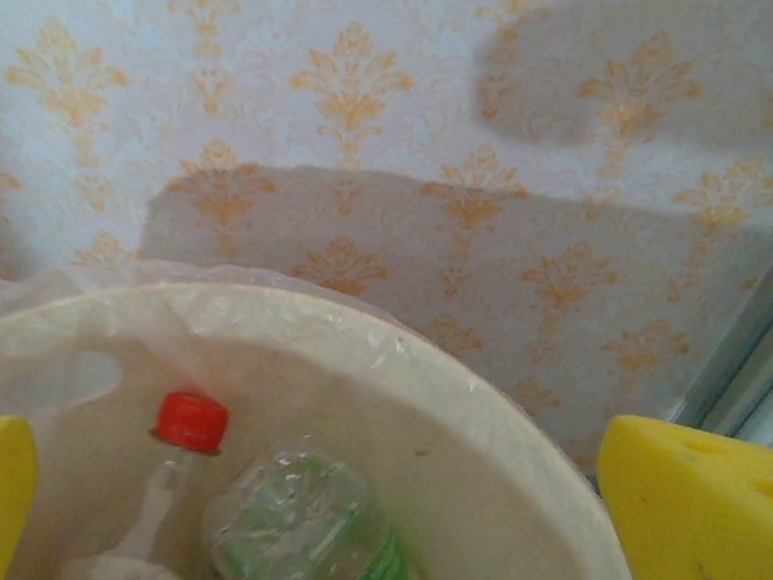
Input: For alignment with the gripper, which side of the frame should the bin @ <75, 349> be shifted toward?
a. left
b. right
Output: b
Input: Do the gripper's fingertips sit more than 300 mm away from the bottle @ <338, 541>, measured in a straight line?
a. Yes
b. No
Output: b
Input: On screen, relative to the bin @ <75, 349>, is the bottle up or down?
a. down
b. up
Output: a
